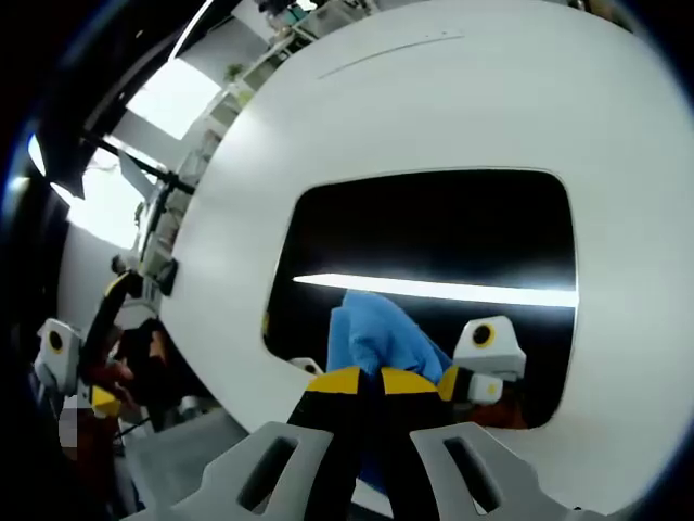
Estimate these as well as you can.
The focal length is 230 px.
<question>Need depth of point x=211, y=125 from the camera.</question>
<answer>approx. 3179 mm</answer>
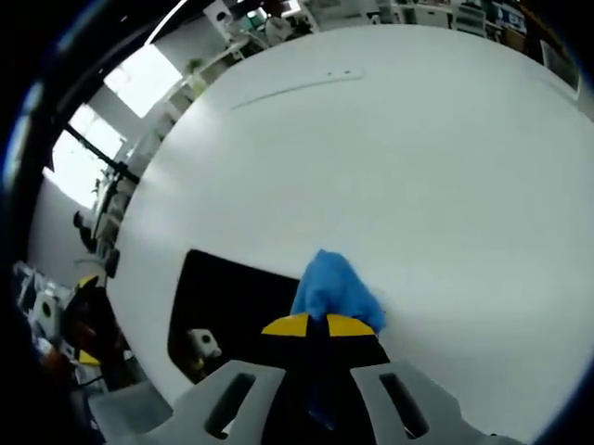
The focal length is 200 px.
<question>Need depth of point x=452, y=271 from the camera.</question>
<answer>approx. 112 mm</answer>
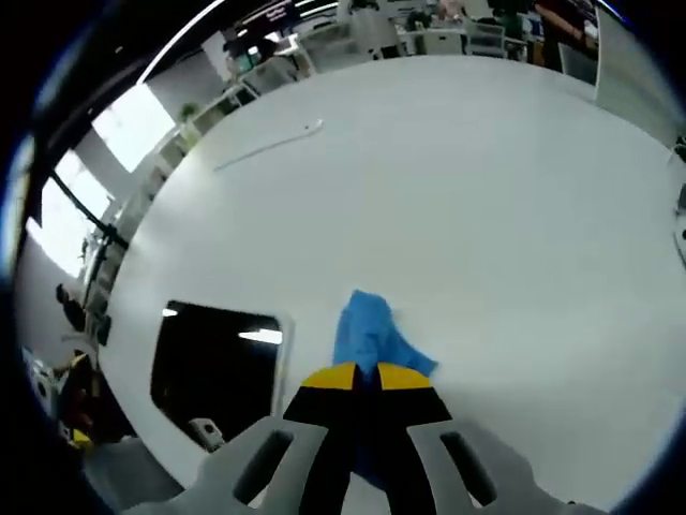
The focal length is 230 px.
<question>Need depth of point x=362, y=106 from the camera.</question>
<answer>approx. 360 mm</answer>
